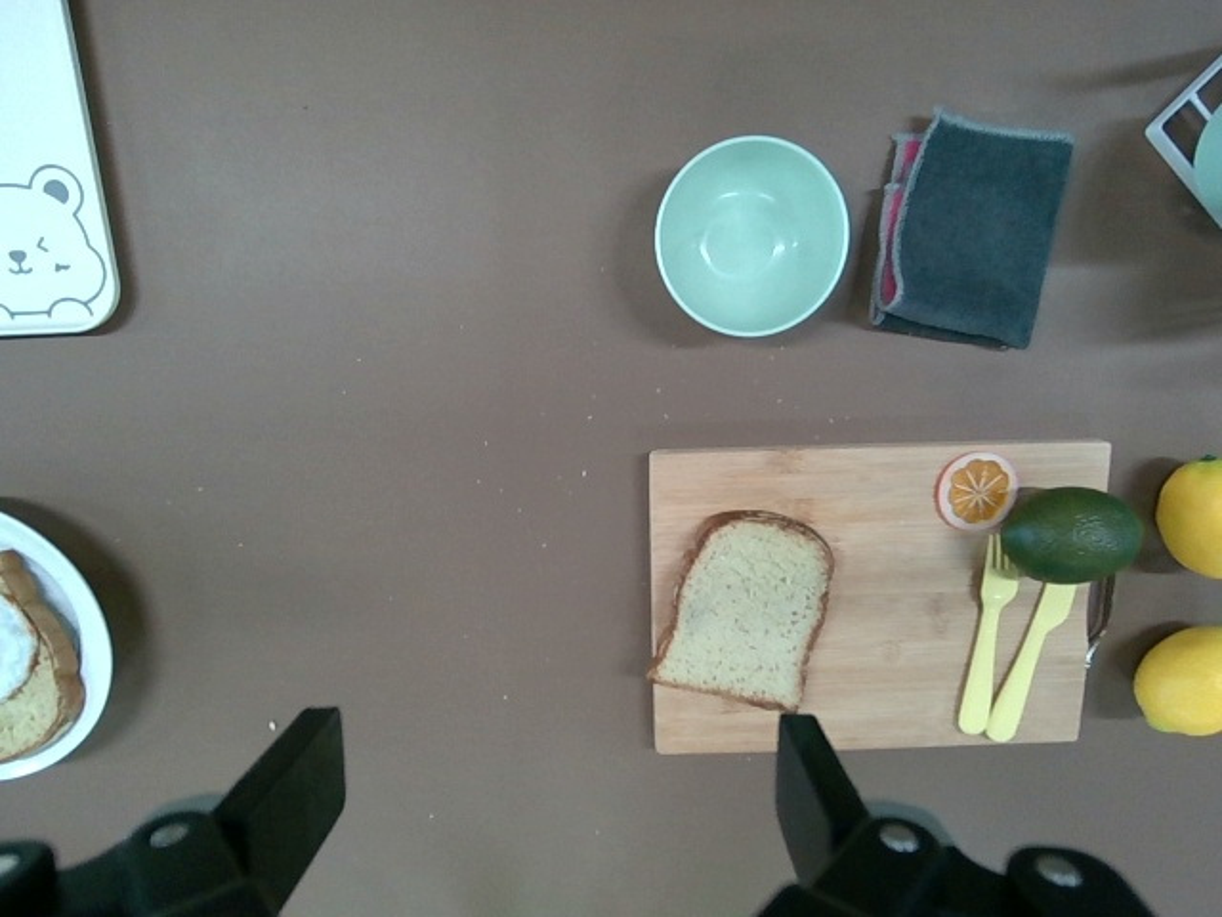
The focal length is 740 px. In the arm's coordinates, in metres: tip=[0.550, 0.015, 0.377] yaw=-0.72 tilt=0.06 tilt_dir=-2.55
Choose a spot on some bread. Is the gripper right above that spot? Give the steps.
Bread: pixel (739, 635)
Spot straight below the gripper: (603, 451)
Offset right in the picture: about 0.098 m
Offset up in the picture: about -0.131 m
Picture right, in the arm's axes = (cos(yaw), sin(yaw)) = (cos(-0.72), sin(-0.72)) = (0.752, -0.659)
Picture up, in the arm's axes = (-sin(yaw), cos(yaw)) = (0.659, 0.752)
Move = offset right * picture right + offset up * picture up = 0.098 * (0.752, -0.659) + (-0.131) * (0.659, 0.752) = (-0.013, -0.163) m
Target = tip + move = (0.550, 0.015) + (-0.013, -0.163) = (0.537, -0.148) m
Distance to move = sqrt((-0.013)^2 + (-0.163)^2) = 0.164 m
Lined up (within 0.02 m)? 0.164 >= 0.02, so no
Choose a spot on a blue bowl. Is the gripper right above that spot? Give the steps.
Blue bowl: pixel (753, 218)
Spot straight below the gripper: (603, 451)
Offset right in the picture: about 0.101 m
Offset up in the picture: about 0.159 m
Picture right, in the arm's axes = (cos(yaw), sin(yaw)) = (cos(-0.72), sin(-0.72)) = (0.752, -0.659)
Picture up, in the arm's axes = (-sin(yaw), cos(yaw)) = (0.659, 0.752)
Move = offset right * picture right + offset up * picture up = 0.101 * (0.752, -0.659) + 0.159 * (0.659, 0.752) = (0.181, 0.053) m
Target = tip + move = (0.550, 0.015) + (0.181, 0.053) = (0.731, 0.068) m
Distance to move = sqrt(0.181^2 + 0.053^2) = 0.189 m
Lined up (within 0.02 m)? 0.189 >= 0.02, so no
